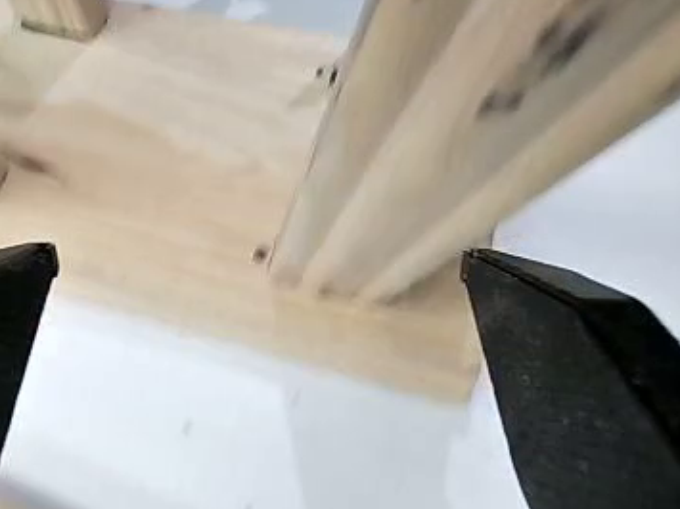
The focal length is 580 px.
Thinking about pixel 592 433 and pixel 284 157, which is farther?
pixel 284 157

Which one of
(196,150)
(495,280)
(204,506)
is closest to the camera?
(495,280)

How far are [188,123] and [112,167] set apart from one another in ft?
0.112

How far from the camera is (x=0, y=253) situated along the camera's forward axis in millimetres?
88

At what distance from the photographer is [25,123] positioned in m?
0.213

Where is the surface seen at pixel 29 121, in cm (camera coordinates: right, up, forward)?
(-12.2, 5.2, 21.3)

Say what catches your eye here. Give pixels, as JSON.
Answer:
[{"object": "leaning leg", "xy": [560, 2]}]

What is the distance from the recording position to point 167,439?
180mm

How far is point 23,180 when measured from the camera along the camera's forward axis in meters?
0.200

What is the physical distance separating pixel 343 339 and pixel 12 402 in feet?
0.366

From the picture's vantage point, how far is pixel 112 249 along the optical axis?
0.191 m

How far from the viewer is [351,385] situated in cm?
19.3

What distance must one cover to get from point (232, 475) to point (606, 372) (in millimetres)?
137

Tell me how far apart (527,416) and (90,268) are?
0.152m

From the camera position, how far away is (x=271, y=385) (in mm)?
192

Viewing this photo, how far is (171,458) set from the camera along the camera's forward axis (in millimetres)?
177

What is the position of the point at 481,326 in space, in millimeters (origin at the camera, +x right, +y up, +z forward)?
(22, -11, 96)

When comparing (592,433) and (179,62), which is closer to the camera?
(592,433)
